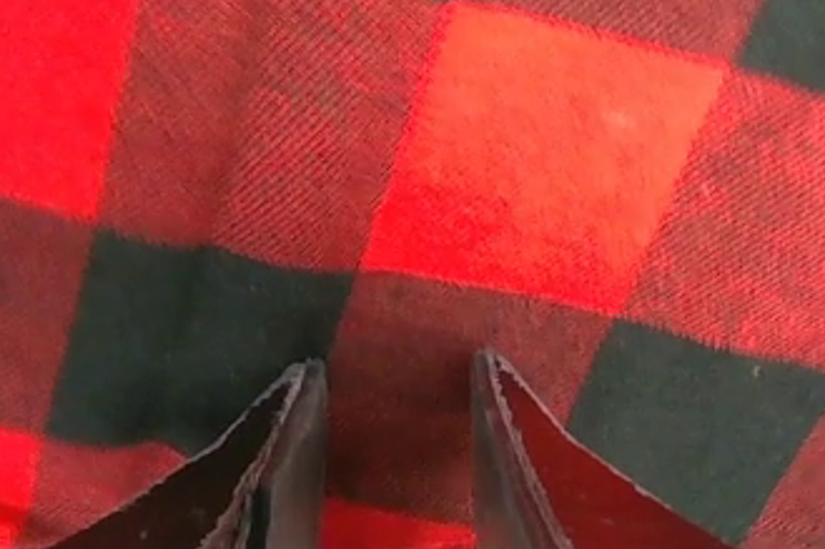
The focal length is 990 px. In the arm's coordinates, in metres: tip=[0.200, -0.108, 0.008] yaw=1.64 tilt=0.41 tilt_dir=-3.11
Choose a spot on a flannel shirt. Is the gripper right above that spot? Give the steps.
Flannel shirt: at (104, 38)
Going straight down, the gripper lands at: (394, 379)
Gap right in the picture ≈ -0.035 m
Gap up in the picture ≈ 0.054 m
Picture right, in the arm's axes = (cos(yaw), sin(yaw)) = (cos(1.64), sin(1.64)) = (-0.069, 0.998)
Picture up, in the arm's axes = (-sin(yaw), cos(yaw)) = (-0.998, -0.069)
Move = gap right × picture right + gap up × picture up = -0.035 × (-0.069, 0.998) + 0.054 × (-0.998, -0.069) = (-0.051, -0.039) m
Goal = tip + move = (0.200, -0.108) + (-0.051, -0.039) = (0.149, -0.147) m
Length of the move = √((-0.051)² + (-0.039)²) = 0.064 m
Lined up (within 0.02 m)? 0.064 ≥ 0.02, so no
